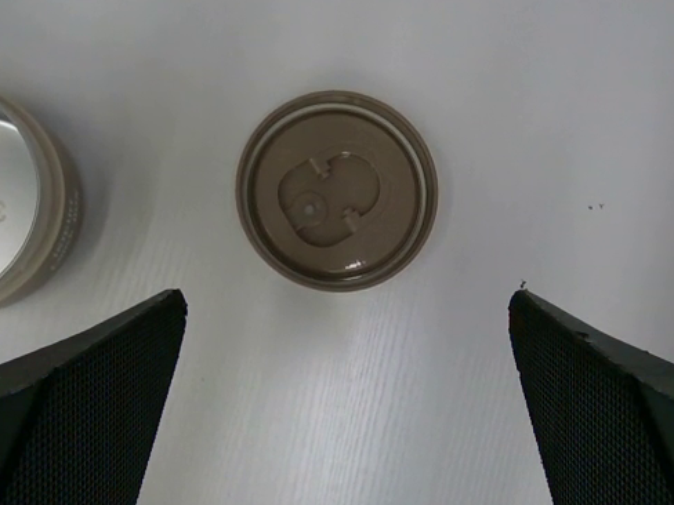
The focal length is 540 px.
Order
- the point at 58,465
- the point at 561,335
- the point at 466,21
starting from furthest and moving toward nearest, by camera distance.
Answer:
1. the point at 466,21
2. the point at 561,335
3. the point at 58,465

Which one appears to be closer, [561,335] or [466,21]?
[561,335]

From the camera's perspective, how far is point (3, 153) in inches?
11.83

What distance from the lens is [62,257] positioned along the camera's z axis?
292 mm

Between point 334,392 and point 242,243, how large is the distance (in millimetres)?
103

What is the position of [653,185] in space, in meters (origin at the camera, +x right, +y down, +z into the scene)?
(0.214, -0.045, 0.353)

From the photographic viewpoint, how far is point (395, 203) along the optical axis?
1.060 ft

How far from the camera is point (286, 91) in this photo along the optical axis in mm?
326

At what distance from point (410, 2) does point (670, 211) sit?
22.3cm

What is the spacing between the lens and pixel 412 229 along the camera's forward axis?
0.322m

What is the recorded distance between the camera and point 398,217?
32.3 cm

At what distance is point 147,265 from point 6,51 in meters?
0.147

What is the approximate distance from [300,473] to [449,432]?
0.301ft

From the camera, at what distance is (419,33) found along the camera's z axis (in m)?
0.338

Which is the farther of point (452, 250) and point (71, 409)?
point (452, 250)

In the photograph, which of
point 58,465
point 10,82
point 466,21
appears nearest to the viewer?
point 58,465

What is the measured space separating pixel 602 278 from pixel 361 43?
0.711ft

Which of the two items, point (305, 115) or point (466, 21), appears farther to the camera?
point (466, 21)

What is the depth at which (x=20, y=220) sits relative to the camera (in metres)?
0.301

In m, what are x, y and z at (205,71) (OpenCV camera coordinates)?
(-0.079, -0.109, 0.321)

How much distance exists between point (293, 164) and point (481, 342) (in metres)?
0.158

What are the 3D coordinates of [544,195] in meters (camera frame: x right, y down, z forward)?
(0.134, -0.037, 0.343)

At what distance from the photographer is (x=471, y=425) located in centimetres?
33.1
